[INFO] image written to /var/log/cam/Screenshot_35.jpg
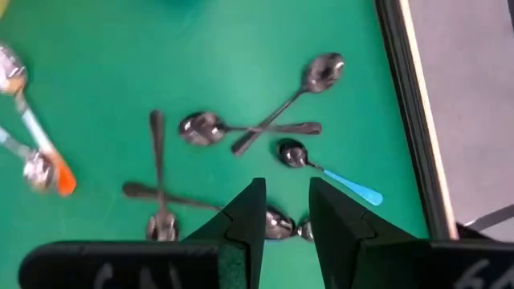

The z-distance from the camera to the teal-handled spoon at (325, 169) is 34.0 centimetres.
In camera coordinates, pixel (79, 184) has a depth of 29.9 centimetres.
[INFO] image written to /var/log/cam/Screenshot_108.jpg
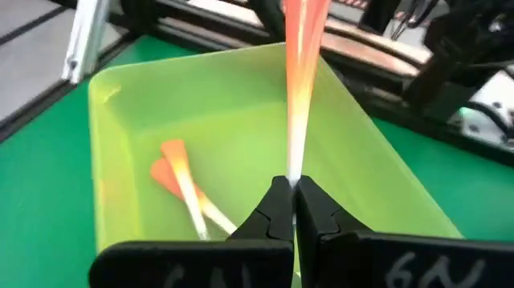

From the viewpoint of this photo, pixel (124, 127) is 22.7 centimetres away.
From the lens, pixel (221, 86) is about 24.6 centimetres away.
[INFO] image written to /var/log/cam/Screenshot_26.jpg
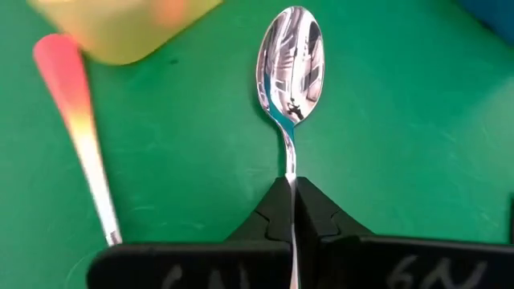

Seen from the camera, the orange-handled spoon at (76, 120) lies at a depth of 11.3 centimetres.
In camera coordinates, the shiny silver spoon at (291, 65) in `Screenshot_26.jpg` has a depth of 12.0 centimetres.
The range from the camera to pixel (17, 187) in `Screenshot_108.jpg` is 21.1 centimetres.
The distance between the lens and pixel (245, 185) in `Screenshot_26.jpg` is 11.3 centimetres.
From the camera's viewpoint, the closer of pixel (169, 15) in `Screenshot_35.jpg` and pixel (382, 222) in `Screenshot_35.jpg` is pixel (382, 222) in `Screenshot_35.jpg`.
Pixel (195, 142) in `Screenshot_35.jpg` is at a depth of 29.9 centimetres.
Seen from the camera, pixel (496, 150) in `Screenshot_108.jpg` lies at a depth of 26.6 centimetres.
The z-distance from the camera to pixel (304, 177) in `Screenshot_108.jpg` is 10.2 centimetres.
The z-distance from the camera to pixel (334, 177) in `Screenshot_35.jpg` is 34.3 centimetres.
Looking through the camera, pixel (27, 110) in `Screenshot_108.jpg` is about 25.5 centimetres away.
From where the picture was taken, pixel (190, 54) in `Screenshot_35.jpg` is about 30.3 centimetres away.
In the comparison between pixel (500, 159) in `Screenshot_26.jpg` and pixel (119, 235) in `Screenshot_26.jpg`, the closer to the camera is pixel (119, 235) in `Screenshot_26.jpg`.
